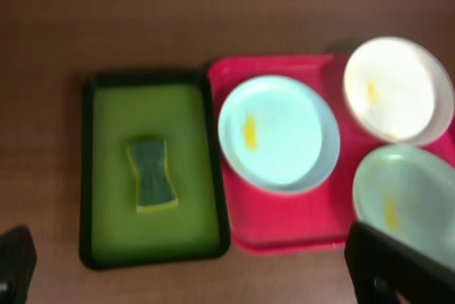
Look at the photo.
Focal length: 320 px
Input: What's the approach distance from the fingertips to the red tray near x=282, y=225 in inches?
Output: 10.8 in forward.
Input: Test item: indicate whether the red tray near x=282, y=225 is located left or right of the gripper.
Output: I'm going with right.
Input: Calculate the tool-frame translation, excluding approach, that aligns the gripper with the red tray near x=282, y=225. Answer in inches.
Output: Move the gripper 5.0 in right and 9.9 in down.
